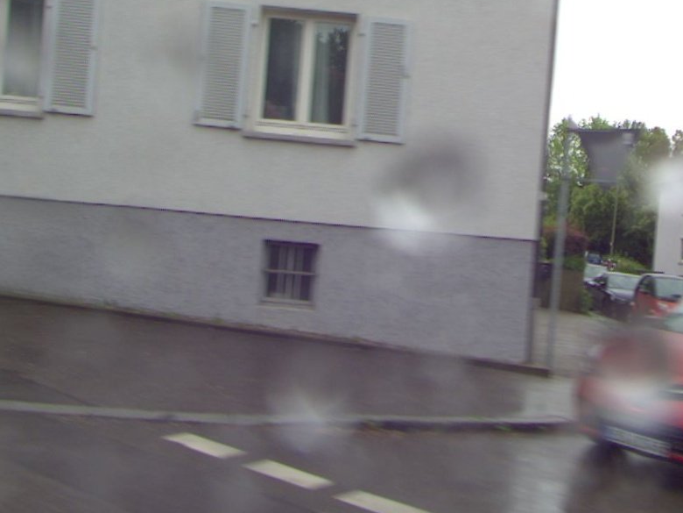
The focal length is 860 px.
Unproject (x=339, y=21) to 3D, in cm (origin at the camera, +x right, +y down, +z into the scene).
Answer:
(-1, -275, 1050)

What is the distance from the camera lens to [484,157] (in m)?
10.3

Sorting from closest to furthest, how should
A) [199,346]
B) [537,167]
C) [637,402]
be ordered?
[637,402], [199,346], [537,167]

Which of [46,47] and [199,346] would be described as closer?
[199,346]

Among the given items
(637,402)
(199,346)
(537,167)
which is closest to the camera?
(637,402)

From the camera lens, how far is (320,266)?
10.5 metres

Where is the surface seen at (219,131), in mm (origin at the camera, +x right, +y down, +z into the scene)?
(-1426, -1441, 10452)

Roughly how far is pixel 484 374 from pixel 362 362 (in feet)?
4.75

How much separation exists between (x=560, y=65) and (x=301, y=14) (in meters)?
3.17

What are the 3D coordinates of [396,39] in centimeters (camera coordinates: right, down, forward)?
(67, -248, 1024)

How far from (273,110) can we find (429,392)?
3.78m

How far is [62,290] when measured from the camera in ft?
34.8

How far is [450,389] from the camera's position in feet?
33.7

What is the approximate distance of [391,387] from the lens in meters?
10.3

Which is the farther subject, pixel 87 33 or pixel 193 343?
pixel 87 33

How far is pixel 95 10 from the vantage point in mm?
10447

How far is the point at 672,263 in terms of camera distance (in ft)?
164

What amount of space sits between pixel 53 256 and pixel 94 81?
2055mm

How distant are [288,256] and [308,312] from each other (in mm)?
709

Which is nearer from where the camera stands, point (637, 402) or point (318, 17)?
point (637, 402)

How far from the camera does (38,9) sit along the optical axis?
10885 millimetres

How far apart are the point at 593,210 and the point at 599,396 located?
66.3 m

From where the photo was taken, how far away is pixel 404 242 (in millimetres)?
10311
